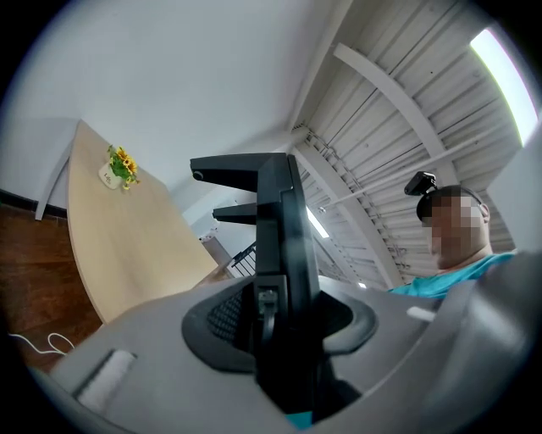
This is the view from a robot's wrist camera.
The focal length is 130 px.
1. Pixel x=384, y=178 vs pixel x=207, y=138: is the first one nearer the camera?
No.
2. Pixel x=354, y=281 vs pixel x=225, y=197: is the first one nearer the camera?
No.
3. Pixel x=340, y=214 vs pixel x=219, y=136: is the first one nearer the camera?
No.
